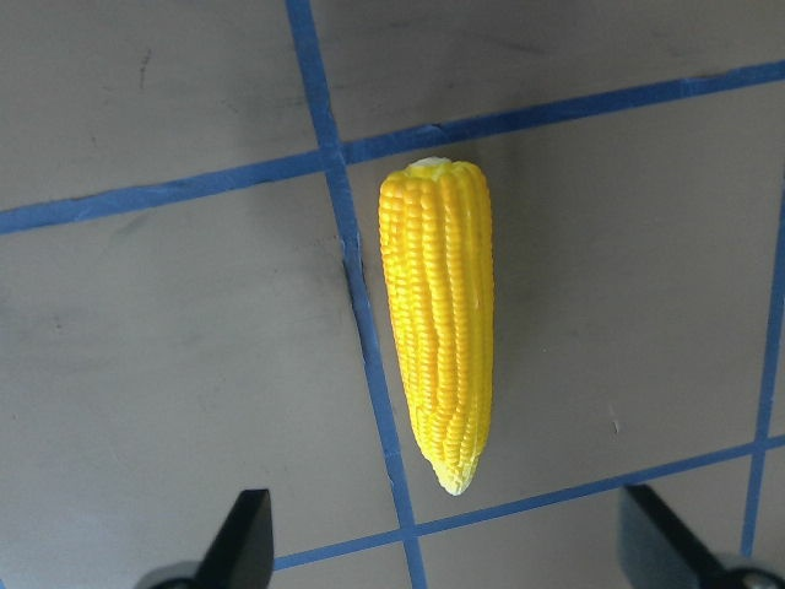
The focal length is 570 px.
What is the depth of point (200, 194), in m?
0.26
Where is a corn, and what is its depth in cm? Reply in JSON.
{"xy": [434, 203], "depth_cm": 23.5}
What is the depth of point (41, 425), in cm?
29.4
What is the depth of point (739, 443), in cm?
37.2
